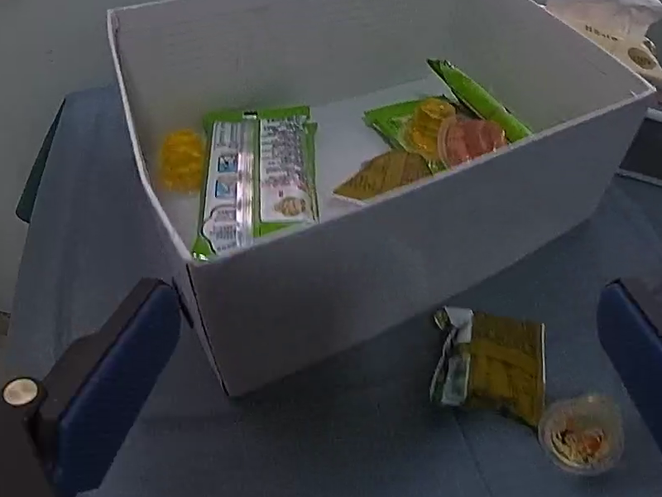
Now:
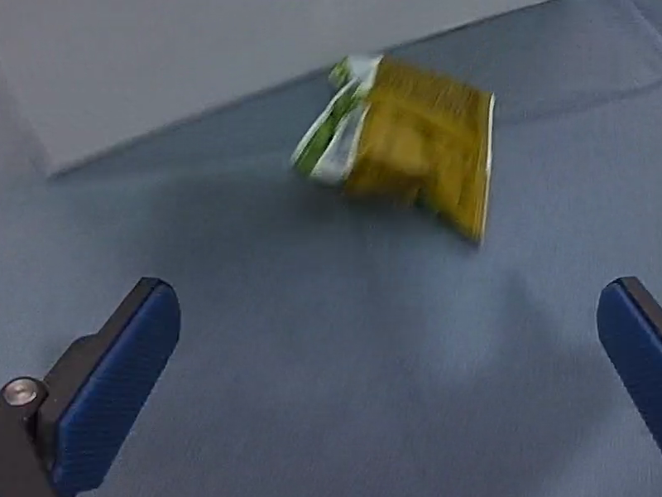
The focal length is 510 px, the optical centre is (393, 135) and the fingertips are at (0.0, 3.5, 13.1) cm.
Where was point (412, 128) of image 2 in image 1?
[499, 364]
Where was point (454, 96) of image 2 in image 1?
[521, 333]
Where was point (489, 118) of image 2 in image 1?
[542, 342]
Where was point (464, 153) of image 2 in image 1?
[530, 373]
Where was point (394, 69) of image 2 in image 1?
[482, 321]
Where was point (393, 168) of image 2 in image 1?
[491, 397]
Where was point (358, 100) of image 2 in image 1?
[462, 348]
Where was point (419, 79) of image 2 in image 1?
[497, 324]
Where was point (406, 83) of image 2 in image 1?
[491, 330]
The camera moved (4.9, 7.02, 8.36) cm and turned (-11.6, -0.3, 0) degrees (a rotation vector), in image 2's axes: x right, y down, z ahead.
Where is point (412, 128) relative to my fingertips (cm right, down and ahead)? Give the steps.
In image 1: (499, 364)
Lens distortion: too large to triangulate
Depth ≈ 17.2 cm
Right of the camera = (x - centre x) * depth / focal length = (412 - 393) * 17.2 / 510 = 0.6 cm
Down from the camera = (y - centre y) * depth / focal length = (128 - 135) * 17.2 / 510 = -0.2 cm
From the fingertips = (right, down, depth) - fingertips = (0.6, -0.2, 17.2) - (0.0, 3.5, 13.1) = (0.6, -3.7, 4.1) cm
Would closing now pinch that exact spot? no
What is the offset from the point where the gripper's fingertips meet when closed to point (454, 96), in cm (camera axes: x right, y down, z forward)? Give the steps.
In image 1: (521, 333)
Lens distortion: too large to triangulate
Depth ≈ 19.3 cm
Right of the camera = (x - centre x) * depth / focal length = (454 - 393) * 19.3 / 510 = 2.3 cm
Down from the camera = (y - centre y) * depth / focal length = (96 - 135) * 19.3 / 510 = -1.5 cm
From the fingertips = (right, down, depth) - fingertips = (2.3, -1.5, 19.3) - (0.0, 3.5, 13.1) = (2.3, -5.0, 6.2) cm
Would closing now pinch that exact spot? no
